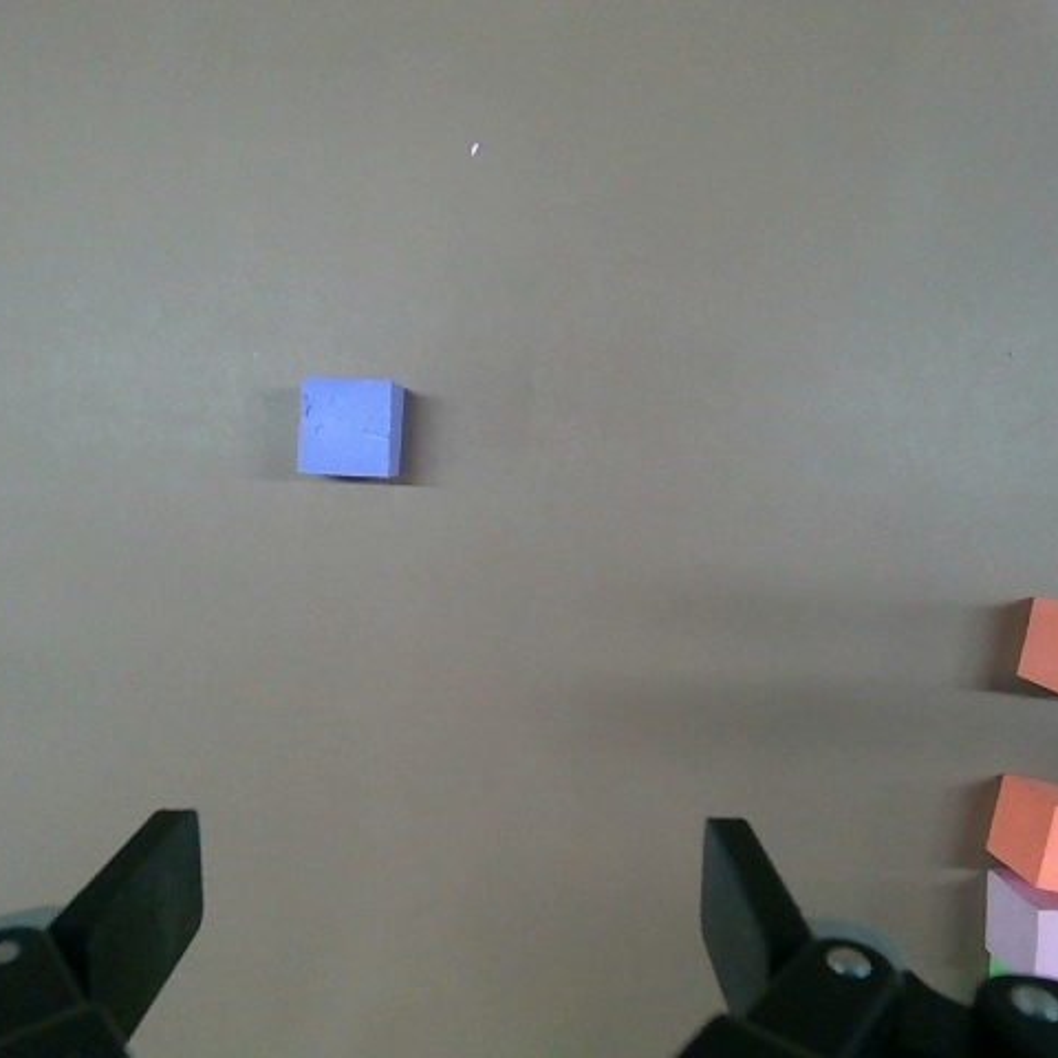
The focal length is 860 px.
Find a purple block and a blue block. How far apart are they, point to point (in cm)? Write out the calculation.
Purple block: pixel (1045, 935), depth ~ 57.5 cm
Blue block: pixel (351, 417), depth ~ 54.3 cm
Difference in the image plane ~ 58.0 cm
Depth difference = 57.5 - 54.3 = 3.2 cm
Distance = sqrt(difference in the image plane**2 + depth difference**2) = sqrt(58.0**2 + 3.2**2) = 58.1 cm
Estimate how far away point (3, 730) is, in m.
0.62
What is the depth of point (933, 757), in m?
0.62
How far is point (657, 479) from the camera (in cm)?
60.6
